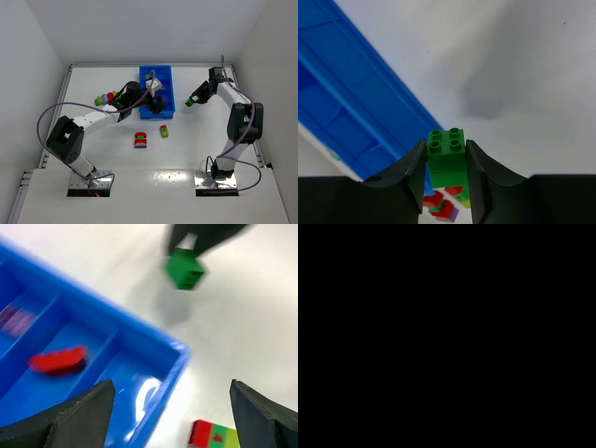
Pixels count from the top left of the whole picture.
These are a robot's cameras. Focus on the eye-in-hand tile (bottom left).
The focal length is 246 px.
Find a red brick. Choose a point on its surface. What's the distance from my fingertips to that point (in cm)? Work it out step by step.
Where the fingertips would meet: at (171, 387), depth ≈ 14.9 cm
Red brick: at (58, 360), depth ≈ 29.0 cm
Forward = object depth - fingertip depth = 29.0 - 14.9 = 14.1 cm
Right of the fingertips ≈ -14.1 cm
Down from the fingertips ≈ -1.5 cm
Total distance = √(forward² + right² + down²) = √(14.1² + (-14.1)² + (-1.5)²) = 20.0 cm
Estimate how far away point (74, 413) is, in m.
0.097
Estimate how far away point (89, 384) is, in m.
0.295
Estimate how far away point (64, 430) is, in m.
0.088
